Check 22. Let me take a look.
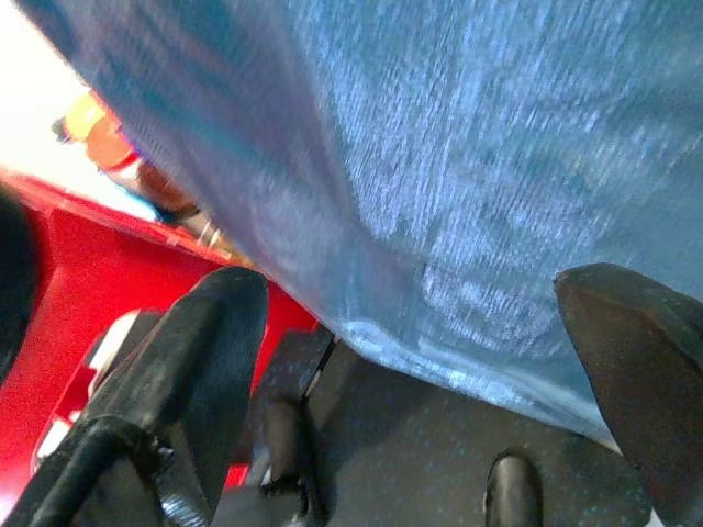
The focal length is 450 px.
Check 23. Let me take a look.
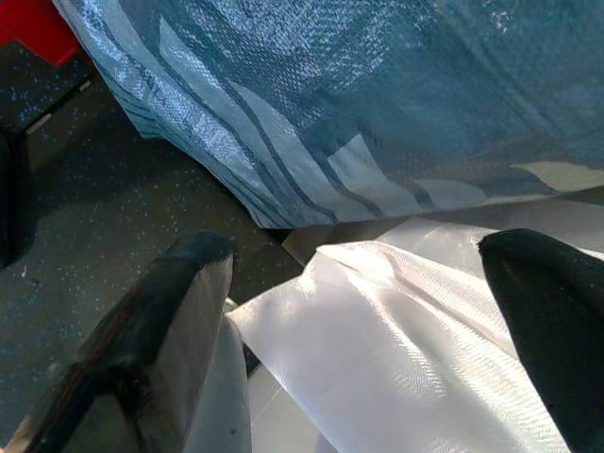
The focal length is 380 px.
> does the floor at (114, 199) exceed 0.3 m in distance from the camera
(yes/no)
Yes.
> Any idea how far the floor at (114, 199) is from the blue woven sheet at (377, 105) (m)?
0.450
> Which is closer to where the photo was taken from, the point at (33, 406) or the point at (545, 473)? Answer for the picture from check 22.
point at (33, 406)
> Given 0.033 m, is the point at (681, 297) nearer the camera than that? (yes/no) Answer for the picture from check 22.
No.
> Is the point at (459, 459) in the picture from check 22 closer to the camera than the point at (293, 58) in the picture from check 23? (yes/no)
No.
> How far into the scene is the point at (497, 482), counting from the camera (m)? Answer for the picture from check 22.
0.606
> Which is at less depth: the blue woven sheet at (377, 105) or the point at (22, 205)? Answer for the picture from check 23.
blue woven sheet at (377, 105)
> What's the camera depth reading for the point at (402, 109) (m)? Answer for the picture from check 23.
0.175
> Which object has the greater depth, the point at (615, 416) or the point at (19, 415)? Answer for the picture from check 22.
point at (19, 415)
